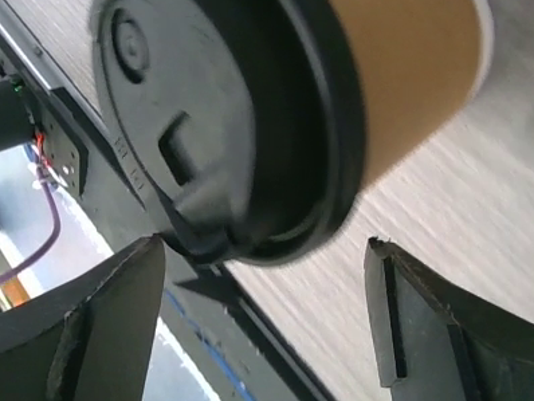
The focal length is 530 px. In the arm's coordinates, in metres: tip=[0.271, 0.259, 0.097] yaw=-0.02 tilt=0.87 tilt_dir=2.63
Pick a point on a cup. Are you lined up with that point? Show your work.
Cup: pixel (380, 15)
Where the gripper would land, going straight down: (430, 161)
Gap right in the image: about 0.016 m, after correcting for the viewing angle (in raw pixels, the point is left of the landing spot)
Gap up in the image: about 0.065 m
Image right, in the arm's axes = (cos(yaw), sin(yaw)) = (cos(-0.02), sin(-0.02)) = (1.000, -0.020)
Image up, in the arm's axes = (-sin(yaw), cos(yaw)) = (0.020, 1.000)
Move = gap right * image right + gap up * image up = 0.016 * (1.000, -0.020) + 0.065 * (0.020, 1.000) = (0.017, 0.065) m
Target = tip + move = (0.271, 0.259) + (0.017, 0.065) = (0.288, 0.324) m
Distance to move = sqrt(0.017^2 + 0.065^2) = 0.067 m
Lined up (within 0.02 m)? 0.067 >= 0.02, so no
